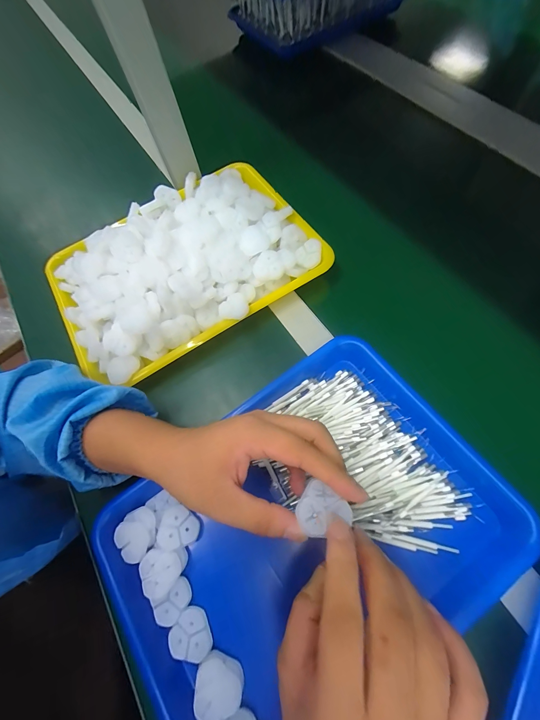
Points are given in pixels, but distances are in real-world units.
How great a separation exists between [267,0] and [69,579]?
3.221ft

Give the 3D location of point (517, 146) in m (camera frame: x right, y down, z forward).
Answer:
(0.829, -0.715, 1.005)

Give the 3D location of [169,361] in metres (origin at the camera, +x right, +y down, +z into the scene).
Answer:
(-0.115, 0.002, 0.343)

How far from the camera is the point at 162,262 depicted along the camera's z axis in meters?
0.358

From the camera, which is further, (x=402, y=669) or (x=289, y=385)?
(x=289, y=385)

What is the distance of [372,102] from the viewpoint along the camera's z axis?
794 millimetres

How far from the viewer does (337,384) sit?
12.71 inches

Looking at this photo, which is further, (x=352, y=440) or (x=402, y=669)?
(x=352, y=440)

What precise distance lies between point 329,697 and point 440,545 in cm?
16.8

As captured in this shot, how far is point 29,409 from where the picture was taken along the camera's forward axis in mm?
254

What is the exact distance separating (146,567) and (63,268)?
0.372 m

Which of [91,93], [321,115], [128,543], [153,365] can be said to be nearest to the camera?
[128,543]

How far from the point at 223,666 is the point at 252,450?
0.626ft

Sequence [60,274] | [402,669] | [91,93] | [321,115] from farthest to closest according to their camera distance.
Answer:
[321,115] → [91,93] → [60,274] → [402,669]

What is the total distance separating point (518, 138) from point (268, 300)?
123.3cm

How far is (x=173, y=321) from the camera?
346 mm

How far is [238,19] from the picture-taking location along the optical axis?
0.684 m

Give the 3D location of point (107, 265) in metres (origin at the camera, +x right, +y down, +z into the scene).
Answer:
(-0.197, -0.115, 0.364)

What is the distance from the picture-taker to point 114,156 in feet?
2.294

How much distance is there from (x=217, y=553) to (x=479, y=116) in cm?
138.4

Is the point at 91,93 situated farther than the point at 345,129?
No

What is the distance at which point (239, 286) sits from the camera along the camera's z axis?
36.7 cm

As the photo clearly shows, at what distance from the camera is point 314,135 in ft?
2.721
